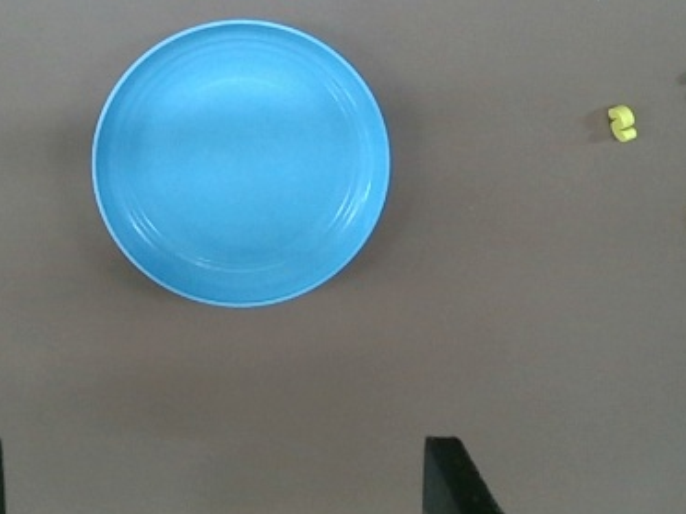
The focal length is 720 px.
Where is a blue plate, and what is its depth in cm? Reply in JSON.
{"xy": [240, 164], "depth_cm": 49.0}
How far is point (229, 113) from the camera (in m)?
0.480
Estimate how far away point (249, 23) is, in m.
0.445
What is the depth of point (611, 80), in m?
0.495
